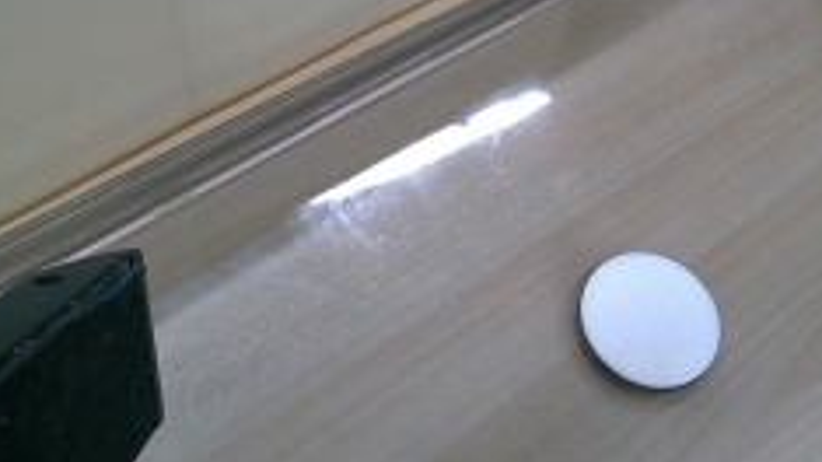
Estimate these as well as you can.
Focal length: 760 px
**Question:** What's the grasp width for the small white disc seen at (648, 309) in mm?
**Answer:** approximately 35 mm

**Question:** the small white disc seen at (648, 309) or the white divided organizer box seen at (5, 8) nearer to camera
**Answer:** the white divided organizer box

